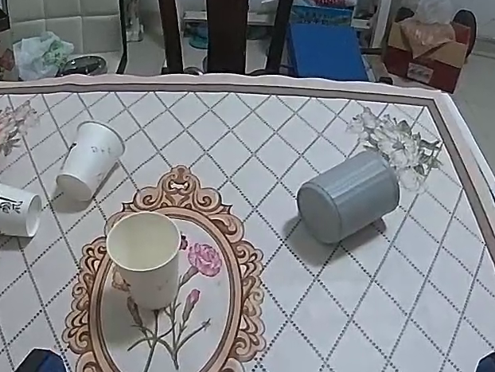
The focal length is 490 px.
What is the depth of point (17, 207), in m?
0.520
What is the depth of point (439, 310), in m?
0.529
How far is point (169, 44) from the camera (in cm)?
135.1
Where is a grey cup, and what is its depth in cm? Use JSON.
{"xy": [348, 197], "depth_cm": 54.1}
